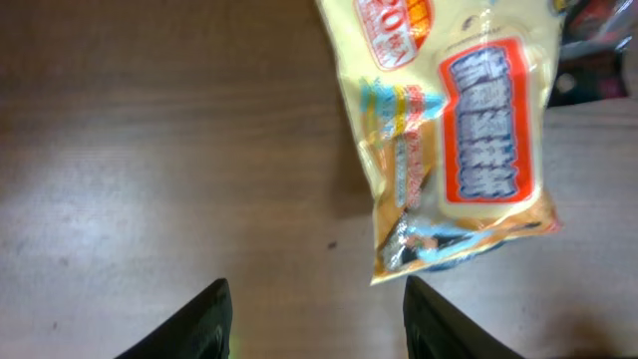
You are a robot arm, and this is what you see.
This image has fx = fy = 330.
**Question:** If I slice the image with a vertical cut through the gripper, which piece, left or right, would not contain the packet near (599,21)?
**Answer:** Left.

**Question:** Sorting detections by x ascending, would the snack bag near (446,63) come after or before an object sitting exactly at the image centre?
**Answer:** After.

